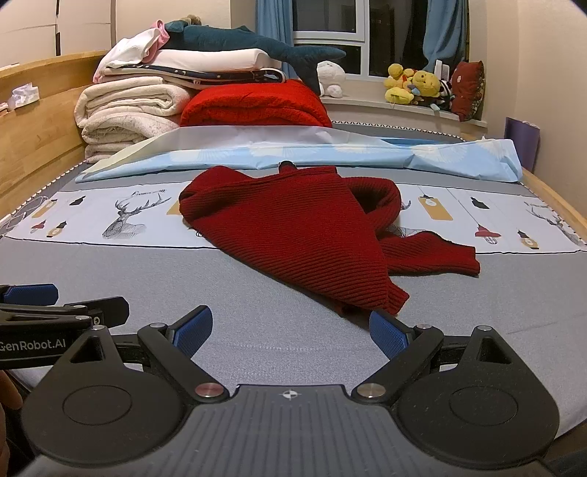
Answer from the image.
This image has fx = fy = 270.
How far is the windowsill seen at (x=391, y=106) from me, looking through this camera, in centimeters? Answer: 124.4 cm
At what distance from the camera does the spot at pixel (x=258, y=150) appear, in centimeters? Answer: 88.8 cm
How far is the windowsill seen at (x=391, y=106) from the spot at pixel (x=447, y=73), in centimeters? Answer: 68.2 cm
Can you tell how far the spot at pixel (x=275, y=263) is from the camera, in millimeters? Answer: 415 mm
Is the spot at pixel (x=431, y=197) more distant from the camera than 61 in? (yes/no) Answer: No
